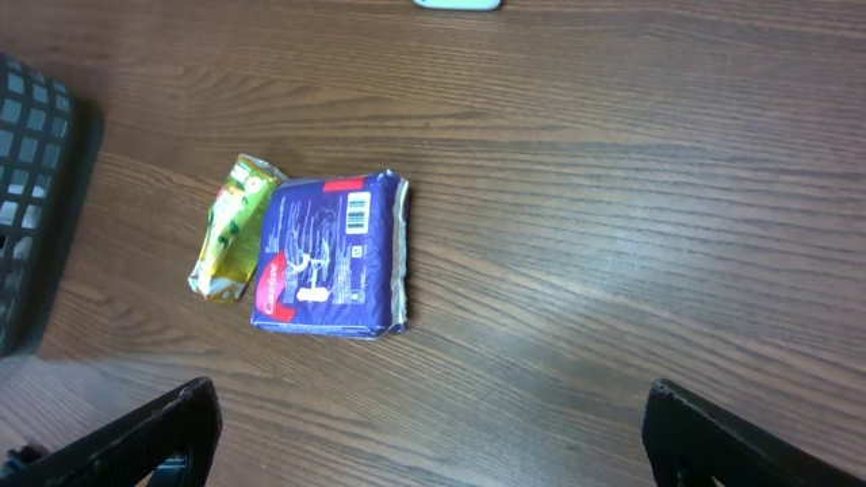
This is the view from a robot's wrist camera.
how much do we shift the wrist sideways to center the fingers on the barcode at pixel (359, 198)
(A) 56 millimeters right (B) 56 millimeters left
(B) 56 millimeters left
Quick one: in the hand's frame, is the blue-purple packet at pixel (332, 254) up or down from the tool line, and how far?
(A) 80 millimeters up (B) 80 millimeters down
(B) 80 millimeters down
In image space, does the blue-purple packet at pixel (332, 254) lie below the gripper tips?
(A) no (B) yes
(A) no
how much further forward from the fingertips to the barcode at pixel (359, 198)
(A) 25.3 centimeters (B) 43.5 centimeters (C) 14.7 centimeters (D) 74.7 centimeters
(A) 25.3 centimeters
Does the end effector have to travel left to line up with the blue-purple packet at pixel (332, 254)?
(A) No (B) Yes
(B) Yes
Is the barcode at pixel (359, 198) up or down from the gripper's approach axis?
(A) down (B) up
(A) down
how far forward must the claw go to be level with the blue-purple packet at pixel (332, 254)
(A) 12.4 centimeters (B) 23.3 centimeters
(B) 23.3 centimeters
